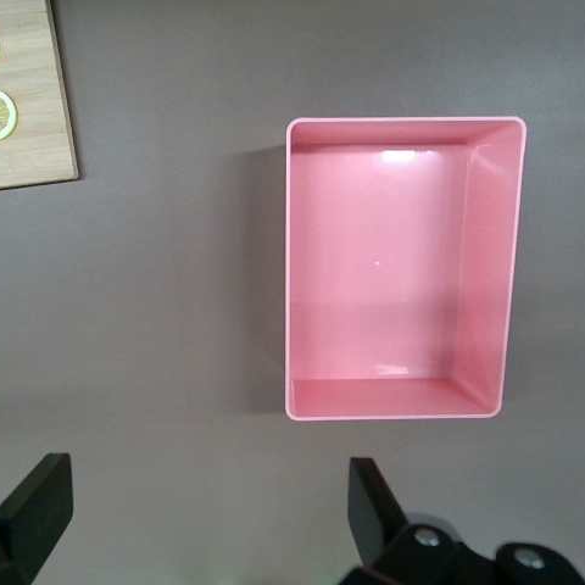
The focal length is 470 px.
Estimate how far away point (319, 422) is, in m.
0.631
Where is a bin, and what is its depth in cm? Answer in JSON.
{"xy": [507, 269], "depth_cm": 49.8}
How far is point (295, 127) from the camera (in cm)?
48.7
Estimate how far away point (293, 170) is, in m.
0.574
